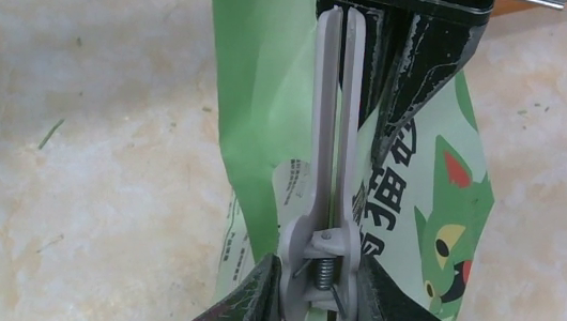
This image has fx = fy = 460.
### Find the depth of the spot at (x=188, y=302). Tell me briefly.
Roughly 33 cm.

### Can you tell how far the spot at (x=466, y=300) is from the camera? Tell me briefly.
About 35 cm.

### The spot at (x=466, y=300) to the spot at (x=103, y=81), how far? Tell me briefly.
Straight line: 33 cm.

### What depth would a depth sensor at the camera report for the spot at (x=23, y=113)? Answer in a sentence.
Its depth is about 35 cm.

### The spot at (x=560, y=233) — depth? Tell me briefly.
37 cm from the camera.

